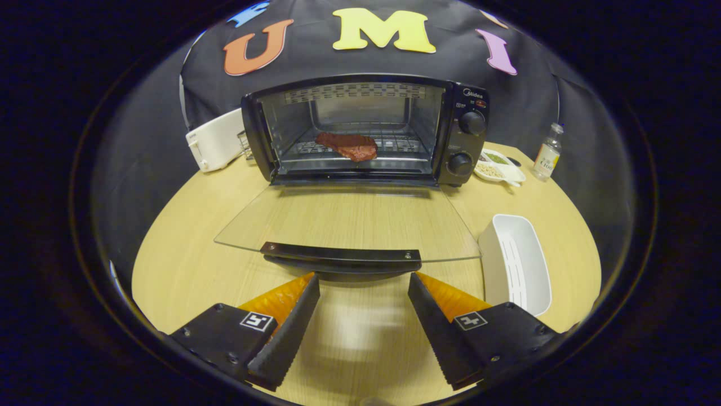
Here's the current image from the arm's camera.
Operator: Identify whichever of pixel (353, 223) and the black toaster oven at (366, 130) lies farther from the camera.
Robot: black toaster oven at (366, 130)
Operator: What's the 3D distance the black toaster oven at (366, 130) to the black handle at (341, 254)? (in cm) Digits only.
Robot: 36.7
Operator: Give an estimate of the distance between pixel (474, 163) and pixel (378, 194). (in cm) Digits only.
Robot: 16.4
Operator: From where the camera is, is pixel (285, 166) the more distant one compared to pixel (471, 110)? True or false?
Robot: true
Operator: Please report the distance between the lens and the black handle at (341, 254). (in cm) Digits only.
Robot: 13.7
